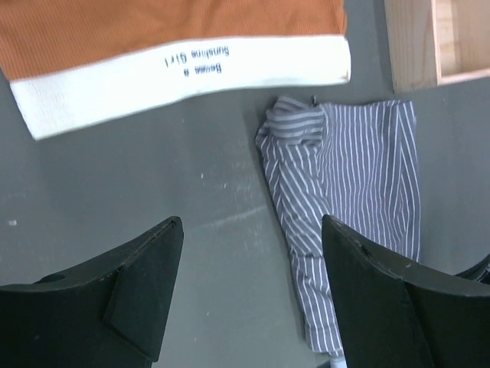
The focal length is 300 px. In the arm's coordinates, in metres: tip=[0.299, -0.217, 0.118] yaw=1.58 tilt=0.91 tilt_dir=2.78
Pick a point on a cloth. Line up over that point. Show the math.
Cloth: at (341, 161)
Spot straight below the gripper: (199, 203)
Gap right in the image ≈ 0.143 m
Gap up in the image ≈ 0.035 m
Image right, in the arm's axes = (cos(yaw), sin(yaw)) = (cos(1.58), sin(1.58)) = (-0.009, 1.000)
Image up, in the arm's axes = (-sin(yaw), cos(yaw)) = (-1.000, -0.009)
Move = gap right * image right + gap up * image up = 0.143 * (-0.009, 1.000) + 0.035 * (-1.000, -0.009) = (-0.036, 0.143) m
Goal = tip + move = (0.299, -0.217) + (-0.036, 0.143) = (0.263, -0.074) m
Length of the move = sqrt((-0.036)^2 + 0.143^2) = 0.147 m
Lined up to begin with (within 0.02 m)? 0.147 >= 0.02, so no
